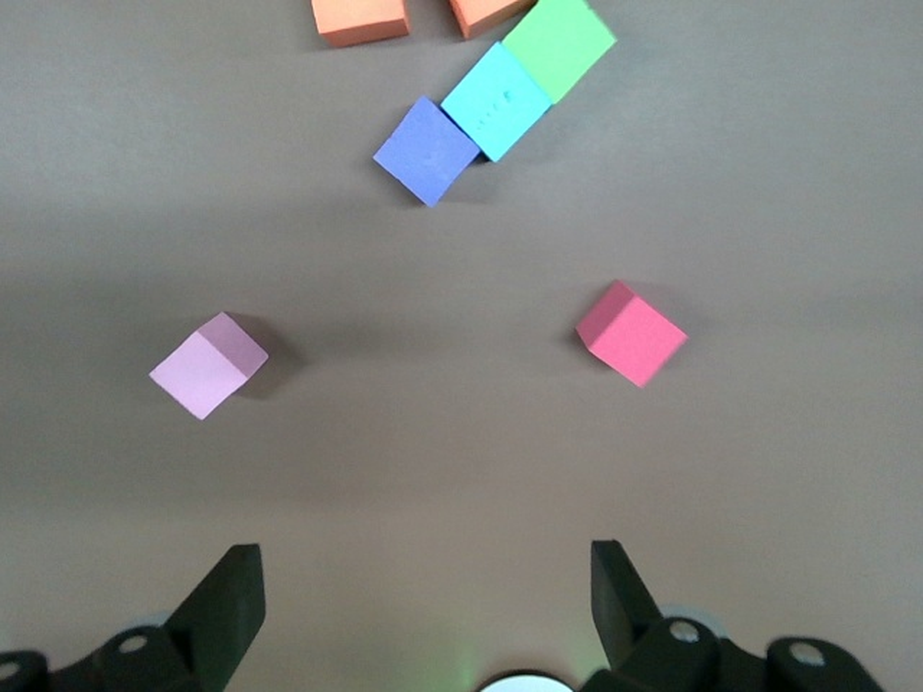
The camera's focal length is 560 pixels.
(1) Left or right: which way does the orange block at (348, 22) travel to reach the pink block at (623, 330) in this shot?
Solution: right
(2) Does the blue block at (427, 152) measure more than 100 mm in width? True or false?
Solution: False.
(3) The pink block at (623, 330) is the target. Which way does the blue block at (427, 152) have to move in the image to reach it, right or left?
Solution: right
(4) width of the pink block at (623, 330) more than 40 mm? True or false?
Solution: True.
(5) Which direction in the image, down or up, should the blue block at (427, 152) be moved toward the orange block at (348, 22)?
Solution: up
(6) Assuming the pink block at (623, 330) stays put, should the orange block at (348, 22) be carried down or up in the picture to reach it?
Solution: down
